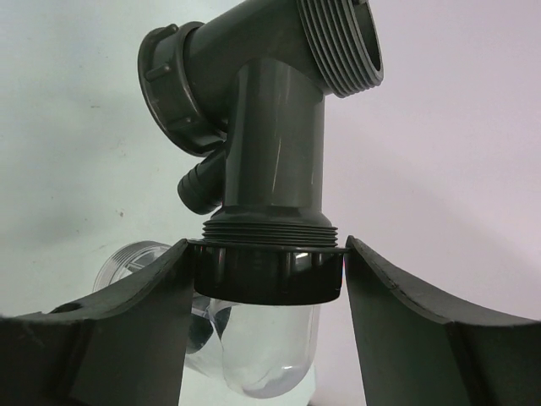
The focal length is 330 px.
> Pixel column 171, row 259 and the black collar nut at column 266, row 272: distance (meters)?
0.034 m
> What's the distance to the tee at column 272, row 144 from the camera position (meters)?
0.138 m
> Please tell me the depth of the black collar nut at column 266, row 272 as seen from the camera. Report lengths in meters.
0.122 m
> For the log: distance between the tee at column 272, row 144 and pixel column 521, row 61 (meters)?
0.557 m
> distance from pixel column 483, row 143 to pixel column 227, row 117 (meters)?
0.533 m
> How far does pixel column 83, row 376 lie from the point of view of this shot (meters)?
0.062 m
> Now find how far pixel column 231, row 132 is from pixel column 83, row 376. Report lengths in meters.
0.109 m
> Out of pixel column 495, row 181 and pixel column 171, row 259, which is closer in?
Pixel column 171, row 259
